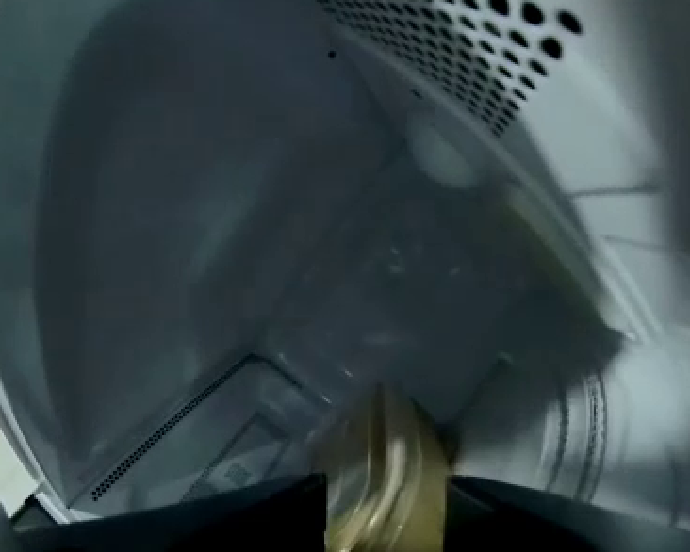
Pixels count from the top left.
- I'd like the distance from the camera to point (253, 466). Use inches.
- 9.8 in
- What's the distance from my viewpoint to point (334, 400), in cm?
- 33.4 cm
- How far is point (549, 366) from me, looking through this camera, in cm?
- 13.2 cm
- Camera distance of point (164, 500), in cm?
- 17.0 cm
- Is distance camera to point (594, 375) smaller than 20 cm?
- yep
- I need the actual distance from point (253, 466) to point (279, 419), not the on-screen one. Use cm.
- 7.0 cm
